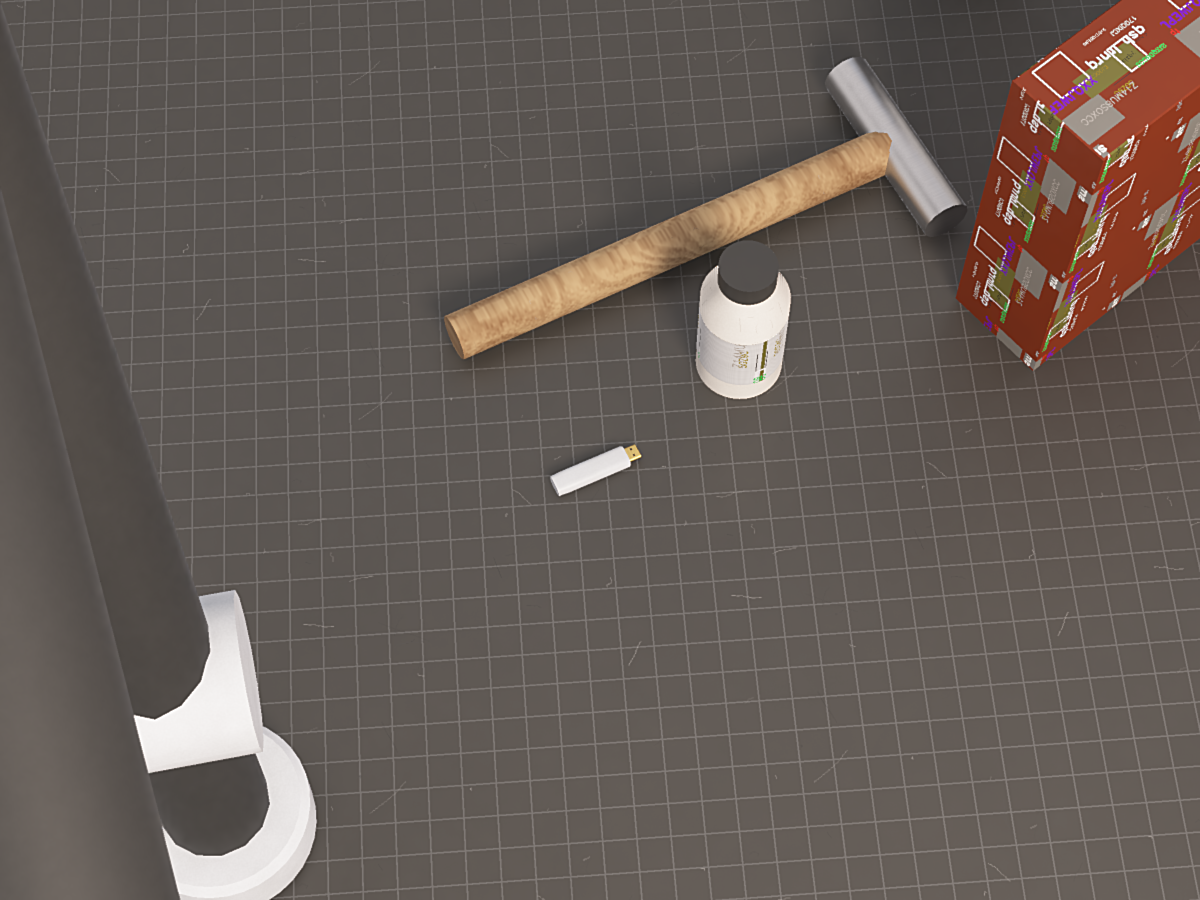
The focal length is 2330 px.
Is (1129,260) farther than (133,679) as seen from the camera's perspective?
Yes

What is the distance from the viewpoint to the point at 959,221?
127.3 centimetres

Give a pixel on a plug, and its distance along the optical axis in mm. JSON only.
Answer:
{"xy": [594, 469], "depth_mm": 1202}

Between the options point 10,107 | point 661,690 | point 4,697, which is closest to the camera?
point 4,697

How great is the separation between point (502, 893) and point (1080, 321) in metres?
0.427

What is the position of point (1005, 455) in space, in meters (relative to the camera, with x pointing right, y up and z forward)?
(0.211, -0.003, 1.214)

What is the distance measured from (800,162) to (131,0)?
0.402 meters

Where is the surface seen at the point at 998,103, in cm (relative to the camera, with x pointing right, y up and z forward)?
(22.5, 19.6, 131.6)

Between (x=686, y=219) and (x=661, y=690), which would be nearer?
(x=661, y=690)

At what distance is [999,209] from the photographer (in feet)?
3.812

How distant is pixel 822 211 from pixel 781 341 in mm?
118

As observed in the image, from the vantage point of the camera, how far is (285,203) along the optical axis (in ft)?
4.218

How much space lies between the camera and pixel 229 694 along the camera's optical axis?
3.046 ft

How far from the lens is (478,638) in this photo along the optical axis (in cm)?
116.7

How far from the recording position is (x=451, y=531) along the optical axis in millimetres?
1194

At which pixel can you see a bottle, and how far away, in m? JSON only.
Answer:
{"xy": [742, 321], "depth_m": 1.165}

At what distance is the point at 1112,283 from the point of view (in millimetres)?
1219

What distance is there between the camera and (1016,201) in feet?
3.754

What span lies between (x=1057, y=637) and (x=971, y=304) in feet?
0.629
